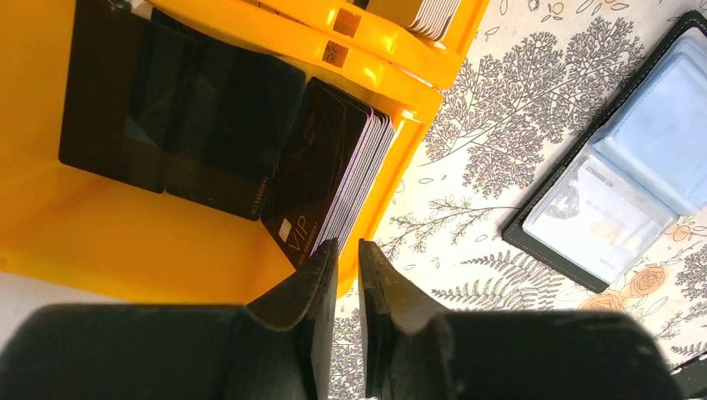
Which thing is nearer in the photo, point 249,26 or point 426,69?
point 249,26

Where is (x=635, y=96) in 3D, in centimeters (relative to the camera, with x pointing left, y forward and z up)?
(-15.8, 19.9, 6.0)

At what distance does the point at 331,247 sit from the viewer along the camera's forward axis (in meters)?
0.134

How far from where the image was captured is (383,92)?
0.410ft

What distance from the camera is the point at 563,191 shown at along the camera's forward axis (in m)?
0.222

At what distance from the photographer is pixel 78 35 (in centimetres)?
16.5

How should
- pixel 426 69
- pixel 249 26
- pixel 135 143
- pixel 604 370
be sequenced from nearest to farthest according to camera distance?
pixel 604 370
pixel 249 26
pixel 426 69
pixel 135 143

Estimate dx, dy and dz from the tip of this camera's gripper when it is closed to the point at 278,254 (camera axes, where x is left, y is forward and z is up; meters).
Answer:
(0.039, 0.043, -0.009)

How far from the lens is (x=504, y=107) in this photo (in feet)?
0.671

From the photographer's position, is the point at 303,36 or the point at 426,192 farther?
the point at 426,192

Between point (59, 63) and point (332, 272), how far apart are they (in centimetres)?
16.3

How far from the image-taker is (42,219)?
16.2 centimetres

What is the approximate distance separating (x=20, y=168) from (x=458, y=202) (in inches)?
9.00

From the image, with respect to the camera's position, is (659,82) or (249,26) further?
(659,82)

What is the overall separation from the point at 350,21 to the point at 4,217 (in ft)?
0.556

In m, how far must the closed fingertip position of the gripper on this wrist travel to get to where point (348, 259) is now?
0.035

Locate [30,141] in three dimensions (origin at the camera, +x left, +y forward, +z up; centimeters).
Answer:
(14.9, 16.3, 2.9)

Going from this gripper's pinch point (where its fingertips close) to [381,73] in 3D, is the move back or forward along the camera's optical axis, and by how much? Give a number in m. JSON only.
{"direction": "back", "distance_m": 0.029}

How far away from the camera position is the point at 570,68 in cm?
19.9

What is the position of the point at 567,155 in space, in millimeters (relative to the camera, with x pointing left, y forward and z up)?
(-130, 219, 30)

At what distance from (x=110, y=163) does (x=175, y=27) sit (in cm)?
8.0

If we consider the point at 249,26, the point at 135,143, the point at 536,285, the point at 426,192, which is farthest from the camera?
the point at 536,285

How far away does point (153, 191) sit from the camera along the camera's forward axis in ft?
0.646

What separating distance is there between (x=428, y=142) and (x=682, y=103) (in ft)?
0.475

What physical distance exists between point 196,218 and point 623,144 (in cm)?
24.9

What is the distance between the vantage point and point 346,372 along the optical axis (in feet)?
0.919

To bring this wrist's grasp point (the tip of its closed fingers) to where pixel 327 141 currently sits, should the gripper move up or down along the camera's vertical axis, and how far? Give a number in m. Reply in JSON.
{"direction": "up", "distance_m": 0.047}
